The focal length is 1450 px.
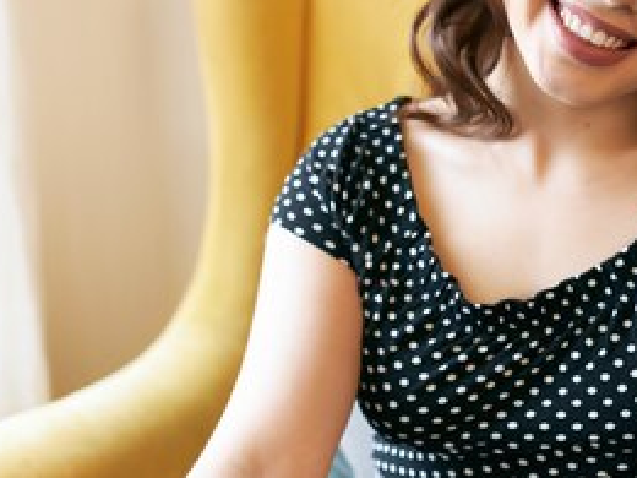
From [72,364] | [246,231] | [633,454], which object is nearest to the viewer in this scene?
[633,454]

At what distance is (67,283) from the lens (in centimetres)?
196

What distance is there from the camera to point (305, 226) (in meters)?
1.19

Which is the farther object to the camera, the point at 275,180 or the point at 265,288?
the point at 275,180

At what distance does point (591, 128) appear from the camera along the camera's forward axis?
4.05 feet

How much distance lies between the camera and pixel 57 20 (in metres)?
1.88

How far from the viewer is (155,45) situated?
192 cm

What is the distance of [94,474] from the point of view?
1.30 m

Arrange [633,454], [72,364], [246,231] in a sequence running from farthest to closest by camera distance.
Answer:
[72,364] → [246,231] → [633,454]

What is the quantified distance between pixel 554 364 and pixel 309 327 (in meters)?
0.20

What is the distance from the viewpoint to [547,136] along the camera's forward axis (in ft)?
4.09

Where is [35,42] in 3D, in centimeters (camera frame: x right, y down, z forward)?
(-35, -25, 188)

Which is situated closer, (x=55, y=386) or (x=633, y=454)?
(x=633, y=454)

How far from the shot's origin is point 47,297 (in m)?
1.96

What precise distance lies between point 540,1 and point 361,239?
24cm

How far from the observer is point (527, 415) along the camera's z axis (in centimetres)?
114

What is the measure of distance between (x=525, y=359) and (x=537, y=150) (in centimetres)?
20

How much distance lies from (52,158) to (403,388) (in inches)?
34.9

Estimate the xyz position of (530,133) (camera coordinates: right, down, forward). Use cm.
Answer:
(18, -9, 125)

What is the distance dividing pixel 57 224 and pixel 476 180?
0.85 meters

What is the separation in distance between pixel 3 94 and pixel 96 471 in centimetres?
53

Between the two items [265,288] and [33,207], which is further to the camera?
[33,207]

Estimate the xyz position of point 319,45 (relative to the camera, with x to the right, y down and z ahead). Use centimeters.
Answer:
(0, -24, 179)
